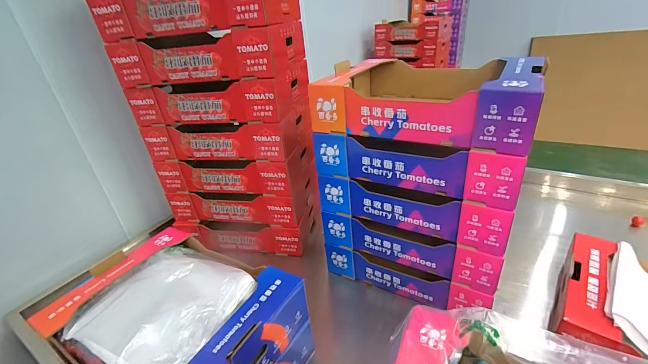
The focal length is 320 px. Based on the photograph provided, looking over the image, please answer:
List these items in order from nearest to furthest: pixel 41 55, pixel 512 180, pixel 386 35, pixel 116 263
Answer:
pixel 512 180
pixel 116 263
pixel 41 55
pixel 386 35

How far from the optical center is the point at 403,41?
2007 millimetres

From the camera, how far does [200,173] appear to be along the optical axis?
87.9 cm

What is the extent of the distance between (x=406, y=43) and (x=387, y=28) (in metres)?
0.161

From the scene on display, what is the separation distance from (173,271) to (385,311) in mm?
515

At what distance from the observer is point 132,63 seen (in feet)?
2.424

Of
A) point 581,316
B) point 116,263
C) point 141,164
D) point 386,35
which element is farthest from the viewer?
point 386,35

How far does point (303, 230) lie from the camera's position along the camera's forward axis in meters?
0.951

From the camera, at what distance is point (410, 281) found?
743 millimetres

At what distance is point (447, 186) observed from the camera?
22.69 inches

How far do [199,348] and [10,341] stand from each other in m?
0.744

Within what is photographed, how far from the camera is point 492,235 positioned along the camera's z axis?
567 millimetres

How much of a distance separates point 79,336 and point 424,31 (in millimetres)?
2026

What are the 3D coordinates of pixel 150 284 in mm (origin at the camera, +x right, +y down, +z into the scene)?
(-329, 195, 597)

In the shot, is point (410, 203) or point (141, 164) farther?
point (141, 164)

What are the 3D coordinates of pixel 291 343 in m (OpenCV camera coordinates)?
(-0.060, 0.304, 0.593)

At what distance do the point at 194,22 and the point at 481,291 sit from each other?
81.5cm

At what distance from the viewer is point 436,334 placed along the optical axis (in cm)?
44.7

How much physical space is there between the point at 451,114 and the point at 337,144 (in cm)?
23.1

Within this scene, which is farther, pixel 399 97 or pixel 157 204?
pixel 157 204

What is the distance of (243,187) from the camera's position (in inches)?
34.34

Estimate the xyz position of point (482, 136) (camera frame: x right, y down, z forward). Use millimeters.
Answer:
(252, -73, 502)

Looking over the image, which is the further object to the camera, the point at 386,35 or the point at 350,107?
the point at 386,35
